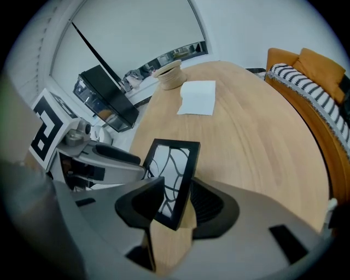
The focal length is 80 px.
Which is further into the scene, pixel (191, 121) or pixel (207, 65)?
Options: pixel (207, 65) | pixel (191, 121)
pixel (207, 65)
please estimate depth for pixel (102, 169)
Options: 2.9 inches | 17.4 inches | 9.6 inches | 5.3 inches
2.9 inches
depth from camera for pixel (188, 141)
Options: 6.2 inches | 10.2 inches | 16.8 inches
6.2 inches
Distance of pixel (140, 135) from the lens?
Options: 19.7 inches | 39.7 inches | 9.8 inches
9.8 inches
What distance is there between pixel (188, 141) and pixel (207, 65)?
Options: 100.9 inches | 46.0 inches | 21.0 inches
21.0 inches
